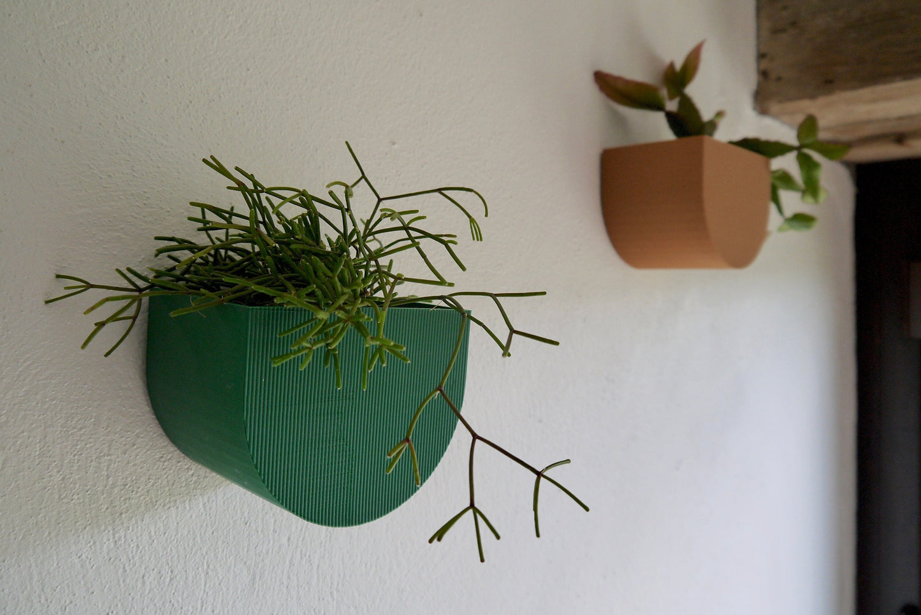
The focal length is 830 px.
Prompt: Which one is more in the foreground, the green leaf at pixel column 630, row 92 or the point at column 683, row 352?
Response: the green leaf at pixel column 630, row 92

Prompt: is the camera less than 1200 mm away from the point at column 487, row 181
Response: yes

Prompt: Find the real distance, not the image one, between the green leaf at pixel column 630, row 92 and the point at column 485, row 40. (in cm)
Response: 16.2 cm

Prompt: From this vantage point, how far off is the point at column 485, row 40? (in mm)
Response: 550 mm

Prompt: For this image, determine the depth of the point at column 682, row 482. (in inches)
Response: 30.7 in

